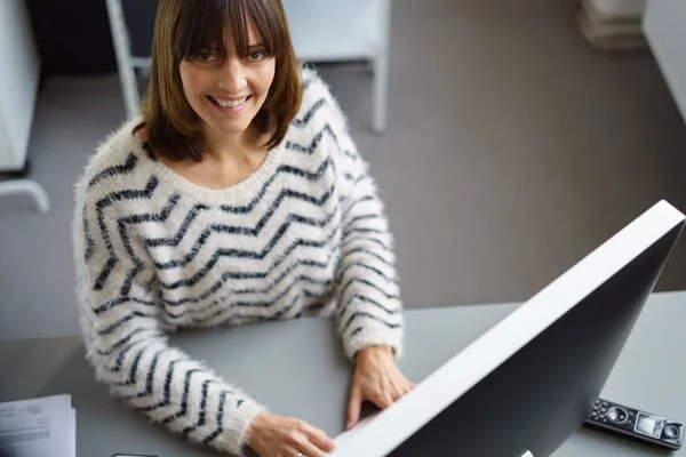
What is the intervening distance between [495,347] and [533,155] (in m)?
1.88

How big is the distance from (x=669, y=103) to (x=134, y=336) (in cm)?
196

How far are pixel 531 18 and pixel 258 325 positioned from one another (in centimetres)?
199

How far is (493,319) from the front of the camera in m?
1.22

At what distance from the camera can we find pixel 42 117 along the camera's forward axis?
2.52 m

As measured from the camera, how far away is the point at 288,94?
3.63 ft

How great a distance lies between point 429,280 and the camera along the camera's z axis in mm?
2188

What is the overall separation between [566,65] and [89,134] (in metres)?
1.44

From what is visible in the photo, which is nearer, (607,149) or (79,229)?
(79,229)

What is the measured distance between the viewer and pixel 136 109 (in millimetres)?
2400

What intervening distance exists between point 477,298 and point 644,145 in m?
0.74

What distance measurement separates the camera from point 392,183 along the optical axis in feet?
7.87

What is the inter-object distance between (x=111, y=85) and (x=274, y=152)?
1.62 meters

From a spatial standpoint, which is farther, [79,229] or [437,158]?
[437,158]

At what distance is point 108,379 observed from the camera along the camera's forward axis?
3.74ft

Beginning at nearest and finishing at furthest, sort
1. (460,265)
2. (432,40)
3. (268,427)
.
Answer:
(268,427), (460,265), (432,40)

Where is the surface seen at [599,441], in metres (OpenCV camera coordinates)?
(0.32, 0.26, 1.09)

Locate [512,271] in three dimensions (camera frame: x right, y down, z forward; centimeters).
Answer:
(42, 11, 220)

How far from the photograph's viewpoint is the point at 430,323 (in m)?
1.22

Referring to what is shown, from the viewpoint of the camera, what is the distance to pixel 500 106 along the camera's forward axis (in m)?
2.61

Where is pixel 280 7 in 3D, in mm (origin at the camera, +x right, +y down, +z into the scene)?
(-70, -249, 995)

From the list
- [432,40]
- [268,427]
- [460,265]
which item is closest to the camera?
[268,427]

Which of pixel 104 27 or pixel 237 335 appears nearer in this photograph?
pixel 237 335
